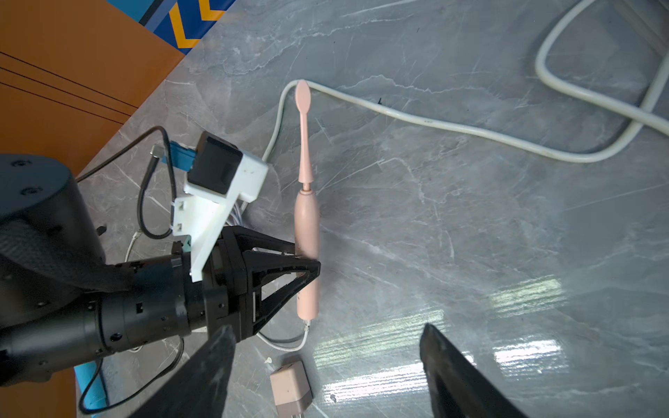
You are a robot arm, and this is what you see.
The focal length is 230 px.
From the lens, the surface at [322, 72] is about 34.0 cm away.
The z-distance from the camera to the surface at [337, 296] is 29.5 cm.
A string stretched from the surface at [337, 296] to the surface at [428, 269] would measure 11.4 cm.
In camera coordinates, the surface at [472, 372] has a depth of 6.9 cm.
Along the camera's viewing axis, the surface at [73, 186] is 13.3 cm out.
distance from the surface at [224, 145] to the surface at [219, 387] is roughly 12.7 cm
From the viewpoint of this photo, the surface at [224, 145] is 15.8 cm away.
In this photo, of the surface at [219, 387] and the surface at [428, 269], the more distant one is the surface at [428, 269].
